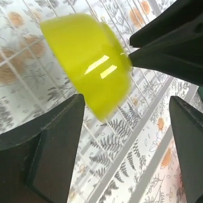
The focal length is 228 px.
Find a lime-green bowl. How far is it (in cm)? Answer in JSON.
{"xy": [89, 62], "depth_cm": 17.8}
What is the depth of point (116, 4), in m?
0.41
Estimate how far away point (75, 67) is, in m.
0.17
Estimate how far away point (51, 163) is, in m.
0.09
